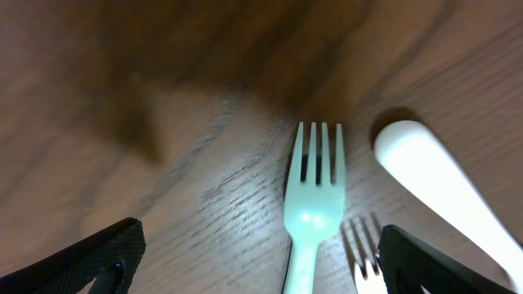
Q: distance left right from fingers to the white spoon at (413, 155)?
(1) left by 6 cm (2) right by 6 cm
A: (2) right by 6 cm
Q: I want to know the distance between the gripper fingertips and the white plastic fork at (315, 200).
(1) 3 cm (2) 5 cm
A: (1) 3 cm
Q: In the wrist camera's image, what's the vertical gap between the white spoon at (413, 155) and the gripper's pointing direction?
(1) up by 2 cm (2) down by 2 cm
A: (1) up by 2 cm
